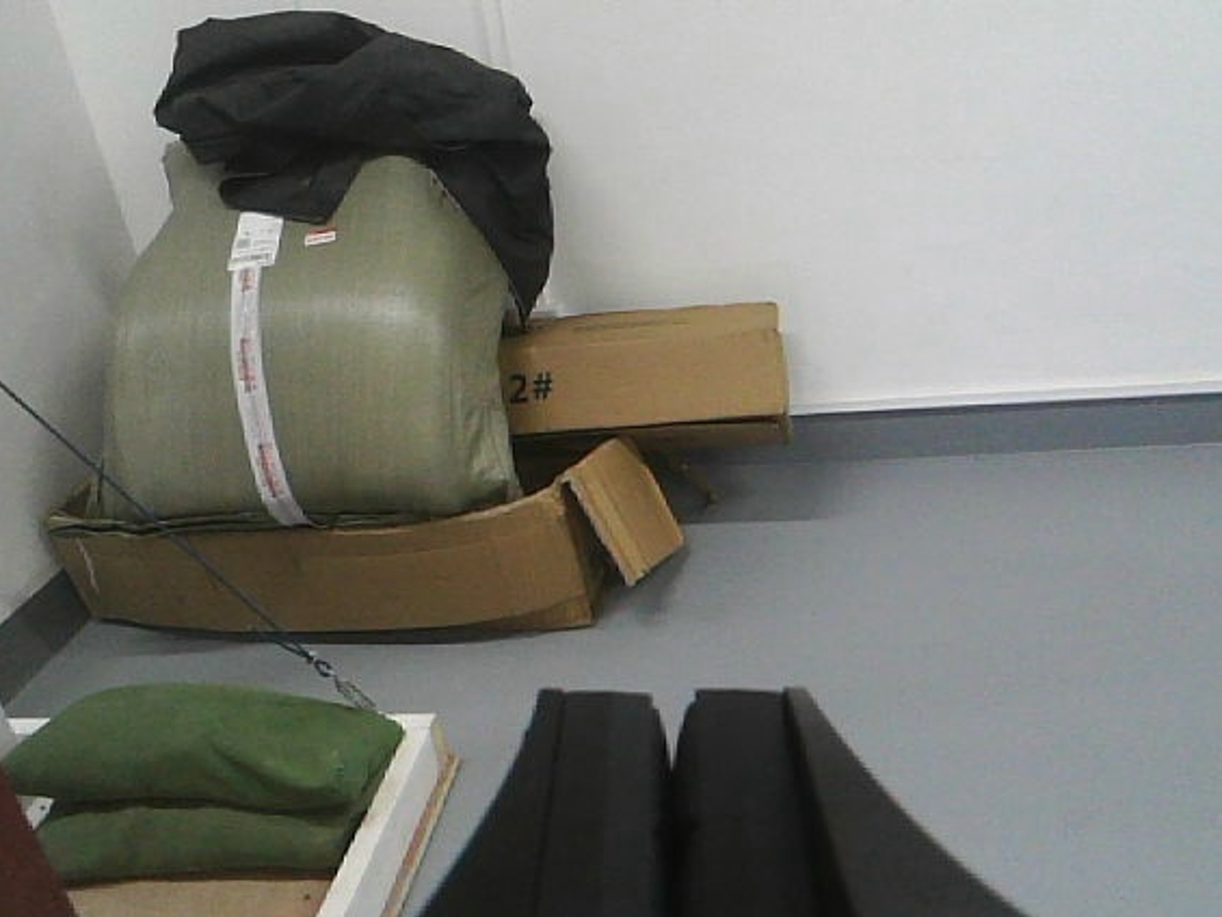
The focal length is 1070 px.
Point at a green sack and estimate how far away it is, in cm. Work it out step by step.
Pixel: (228, 745)
Endpoints: (30, 737), (391, 755)
Span in the image = sqrt((391 - 30)^2 + (755 - 737)^2) = 361 px
Actual span ≈ 44.2 cm
Distance from the camera = focal length * actual span / span in the image = 1070 * 44.2 / 361 = 131.0 cm
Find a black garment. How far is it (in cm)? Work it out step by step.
Pixel: (290, 96)
Endpoints: (174, 65), (551, 206)
Span in the image = sqrt((551 - 174)^2 + (206 - 65)^2) = 403 px
Actual span ≈ 61.8 cm
Distance from the camera = focal length * actual span / span in the image = 1070 * 61.8 / 403 = 164.1 cm
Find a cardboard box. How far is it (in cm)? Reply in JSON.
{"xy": [695, 377], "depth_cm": 179.6}
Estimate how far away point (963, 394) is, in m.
2.060
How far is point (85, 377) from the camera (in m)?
1.968
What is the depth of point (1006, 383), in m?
2.042
